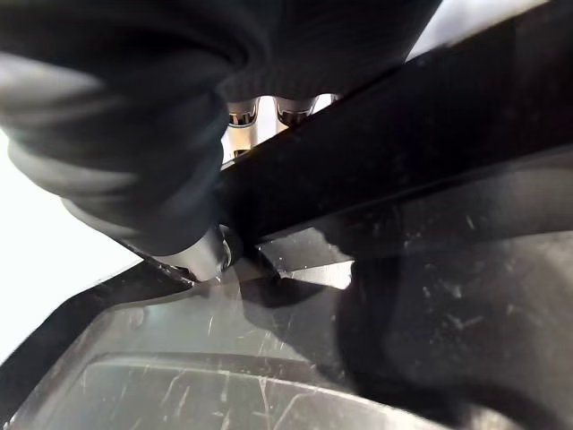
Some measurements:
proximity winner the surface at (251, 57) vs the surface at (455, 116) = the surface at (251, 57)
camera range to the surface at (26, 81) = 3 centimetres
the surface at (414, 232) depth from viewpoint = 10 centimetres
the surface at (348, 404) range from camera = 9 centimetres
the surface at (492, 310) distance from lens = 9 centimetres
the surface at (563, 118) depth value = 8 centimetres
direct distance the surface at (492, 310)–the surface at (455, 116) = 6 centimetres
